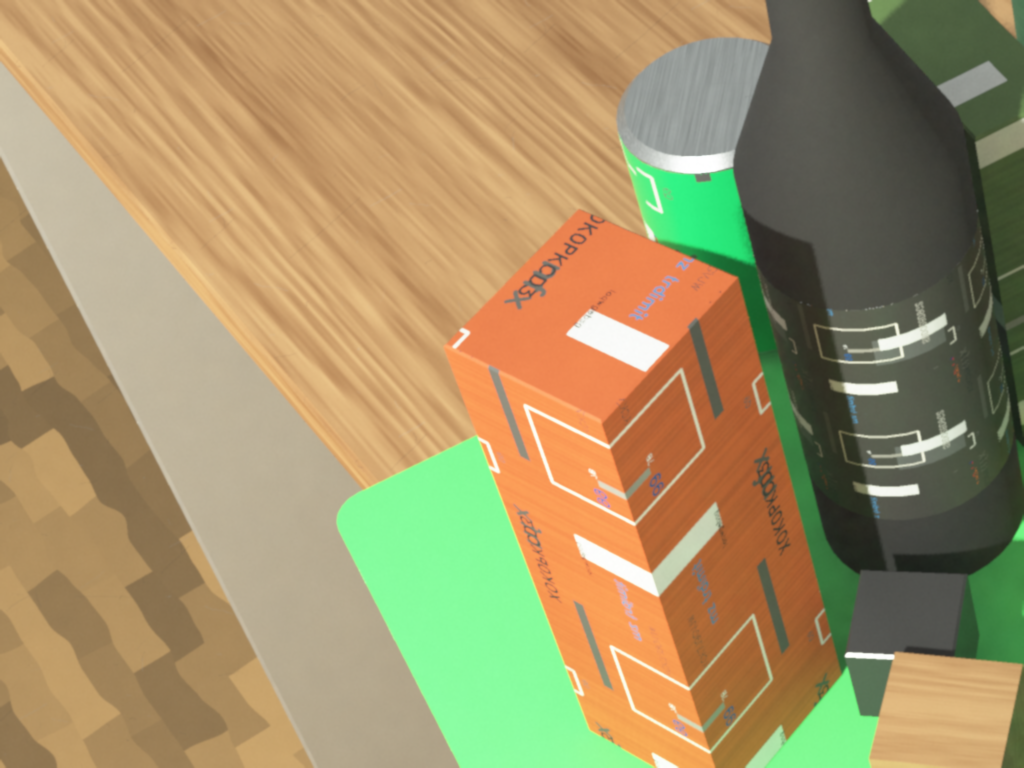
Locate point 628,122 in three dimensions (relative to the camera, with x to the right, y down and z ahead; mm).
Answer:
(44, -99, 1064)

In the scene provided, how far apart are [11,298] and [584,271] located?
1.834 m

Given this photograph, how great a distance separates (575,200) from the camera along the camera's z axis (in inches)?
47.56

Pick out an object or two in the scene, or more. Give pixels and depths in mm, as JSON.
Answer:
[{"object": "box", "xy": [650, 496], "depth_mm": 865}]

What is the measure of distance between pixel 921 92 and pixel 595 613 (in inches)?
7.97

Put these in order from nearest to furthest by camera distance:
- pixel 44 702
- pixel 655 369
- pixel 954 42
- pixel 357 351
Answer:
pixel 655 369 < pixel 954 42 < pixel 357 351 < pixel 44 702

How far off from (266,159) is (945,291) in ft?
1.446

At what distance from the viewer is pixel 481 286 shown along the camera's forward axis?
46.71 inches

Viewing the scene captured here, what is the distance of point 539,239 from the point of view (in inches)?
47.13

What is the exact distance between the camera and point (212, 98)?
131.3cm

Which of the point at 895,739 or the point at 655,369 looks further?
the point at 895,739

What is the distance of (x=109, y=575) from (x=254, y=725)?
22.7 centimetres

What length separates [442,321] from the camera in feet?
3.865

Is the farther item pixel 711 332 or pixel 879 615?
pixel 879 615

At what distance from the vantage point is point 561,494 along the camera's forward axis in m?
0.886

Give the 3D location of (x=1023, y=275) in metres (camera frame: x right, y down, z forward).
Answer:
(0.181, -0.038, 0.991)

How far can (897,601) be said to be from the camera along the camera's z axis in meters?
0.975

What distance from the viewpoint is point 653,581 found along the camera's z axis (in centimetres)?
88.5
